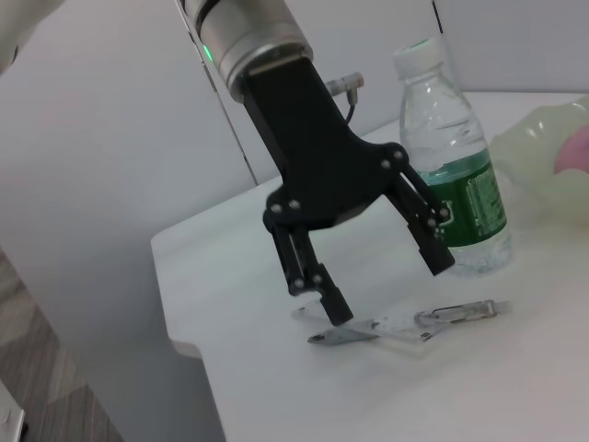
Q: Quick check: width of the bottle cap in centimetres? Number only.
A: 2.0
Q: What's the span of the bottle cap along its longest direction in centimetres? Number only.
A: 3.2
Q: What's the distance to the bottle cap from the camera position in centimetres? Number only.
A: 38.3
